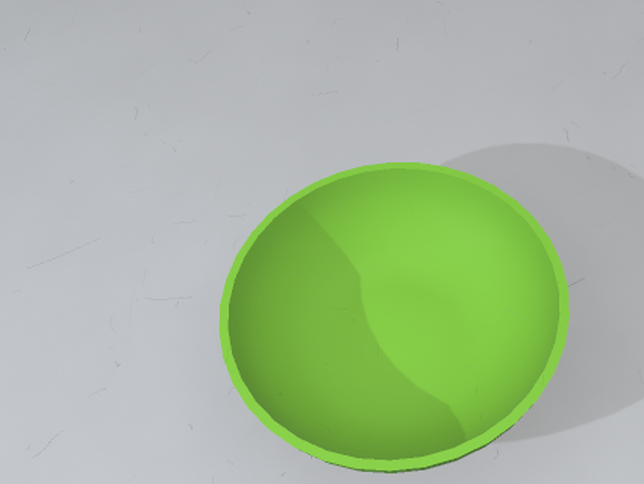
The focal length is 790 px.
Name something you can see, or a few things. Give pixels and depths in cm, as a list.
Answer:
- bowl (394, 317): 28.3 cm

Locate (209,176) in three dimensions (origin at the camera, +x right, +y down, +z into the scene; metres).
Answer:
(-0.047, -0.028, 0.341)

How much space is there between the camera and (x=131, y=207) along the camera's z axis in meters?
0.34

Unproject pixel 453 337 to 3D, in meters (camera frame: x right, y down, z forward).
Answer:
(0.046, 0.033, 0.275)

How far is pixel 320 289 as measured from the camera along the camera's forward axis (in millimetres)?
292

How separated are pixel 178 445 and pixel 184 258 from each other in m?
0.08

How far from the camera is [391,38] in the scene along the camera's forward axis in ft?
1.22

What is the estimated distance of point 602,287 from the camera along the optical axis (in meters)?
0.28

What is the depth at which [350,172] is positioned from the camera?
0.29 metres

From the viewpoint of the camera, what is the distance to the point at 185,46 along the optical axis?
391 millimetres

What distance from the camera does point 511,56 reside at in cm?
35.2

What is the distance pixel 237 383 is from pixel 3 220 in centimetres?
15.6

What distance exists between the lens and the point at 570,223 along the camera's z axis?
298mm
